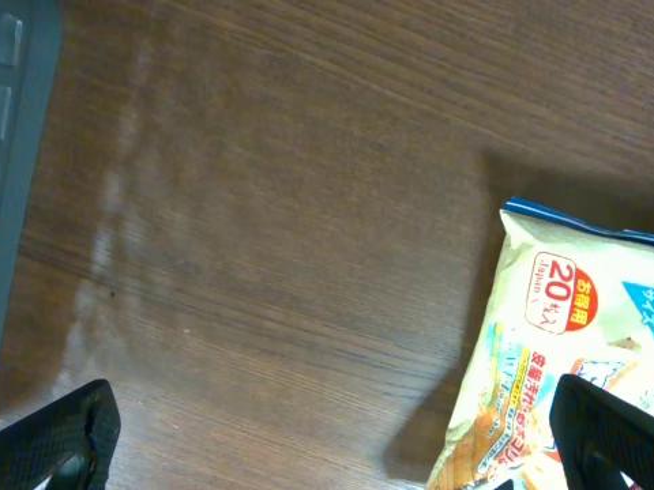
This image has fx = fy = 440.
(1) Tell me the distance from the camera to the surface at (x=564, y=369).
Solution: about 0.218 m
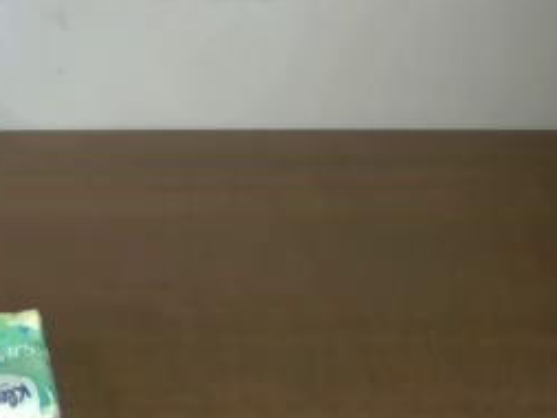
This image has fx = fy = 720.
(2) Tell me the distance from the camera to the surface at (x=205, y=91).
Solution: about 0.619 m
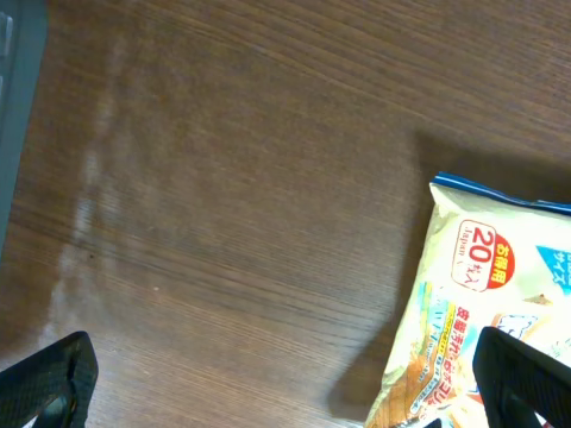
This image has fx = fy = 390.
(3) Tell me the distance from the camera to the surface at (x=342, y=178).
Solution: about 0.255 m
